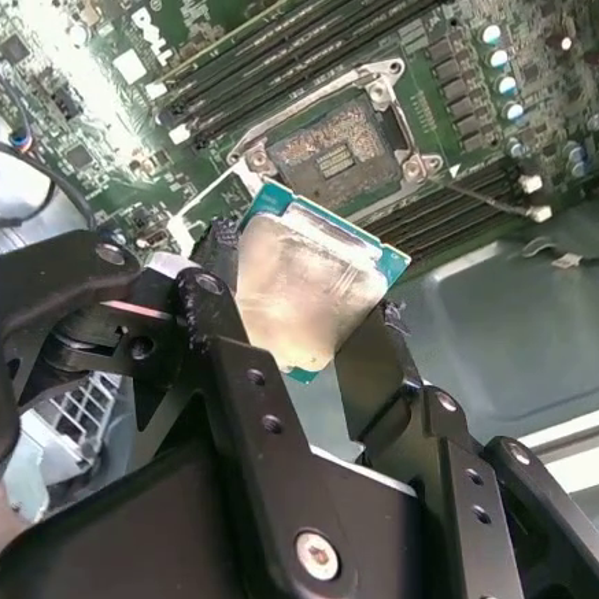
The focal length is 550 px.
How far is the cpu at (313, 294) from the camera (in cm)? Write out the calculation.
Real span ≈ 3.9 cm
Endpoints: (237, 251), (360, 321)
Span in pixels = √((360 − 237)² + (321 − 251)²) = 142 px
Depth = focal length × real span ÷ span in pixels = 550 × 3.9 ÷ 142 = 15.1 cm
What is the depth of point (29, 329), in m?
0.081
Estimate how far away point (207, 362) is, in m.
0.088
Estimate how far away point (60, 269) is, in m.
0.093
